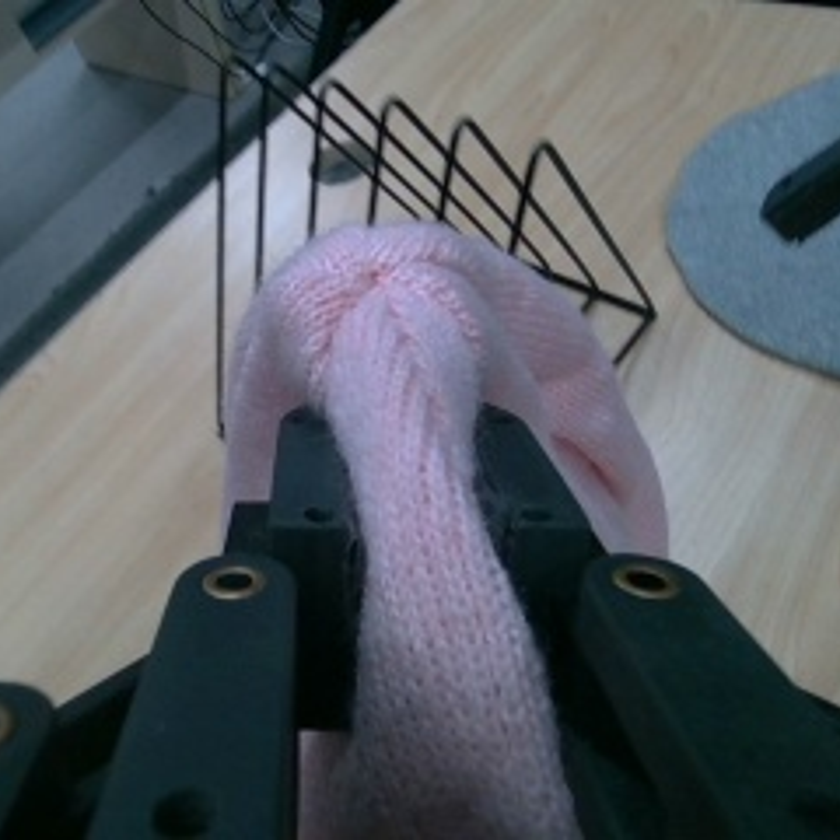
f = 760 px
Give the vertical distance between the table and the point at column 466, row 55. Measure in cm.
0.0 centimetres

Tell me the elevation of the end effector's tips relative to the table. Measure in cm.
24.1 centimetres

